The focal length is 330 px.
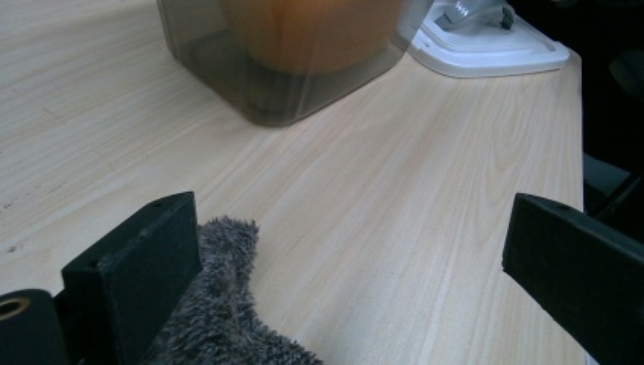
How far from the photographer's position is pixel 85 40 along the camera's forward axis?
247mm

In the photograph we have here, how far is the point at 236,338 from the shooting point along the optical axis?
114 mm

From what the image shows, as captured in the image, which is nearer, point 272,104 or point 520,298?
point 520,298

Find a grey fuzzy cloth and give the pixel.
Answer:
(228,320)

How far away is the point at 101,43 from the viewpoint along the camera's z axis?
248 mm

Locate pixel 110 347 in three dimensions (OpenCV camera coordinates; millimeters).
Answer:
(-38, 30, 59)

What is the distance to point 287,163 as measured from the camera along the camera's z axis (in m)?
0.21

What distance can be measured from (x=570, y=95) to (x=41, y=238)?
1.601ft

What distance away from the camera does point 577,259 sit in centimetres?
6.4

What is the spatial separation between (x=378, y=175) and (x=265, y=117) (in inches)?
3.46

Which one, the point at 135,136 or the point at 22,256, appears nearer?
the point at 22,256

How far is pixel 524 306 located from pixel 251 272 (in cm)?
15.5

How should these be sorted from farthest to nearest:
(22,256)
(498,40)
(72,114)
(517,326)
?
(498,40) > (72,114) > (517,326) > (22,256)

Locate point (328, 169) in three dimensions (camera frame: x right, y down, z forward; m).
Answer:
(0.004, -0.009, 0.220)

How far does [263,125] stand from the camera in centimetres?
23.2

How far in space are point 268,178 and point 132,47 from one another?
0.526 feet

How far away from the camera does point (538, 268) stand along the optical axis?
0.08m

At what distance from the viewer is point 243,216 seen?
183mm
